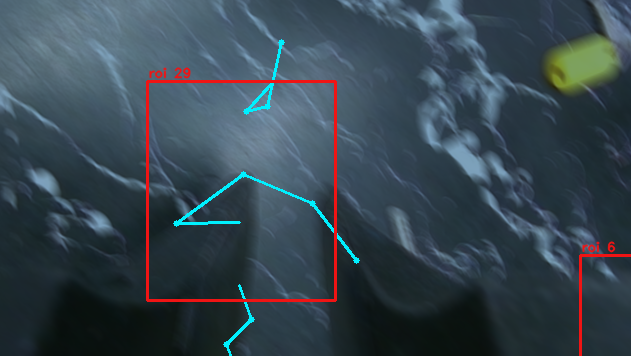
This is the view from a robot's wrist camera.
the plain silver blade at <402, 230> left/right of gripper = right
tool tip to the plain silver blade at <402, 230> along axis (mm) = 28
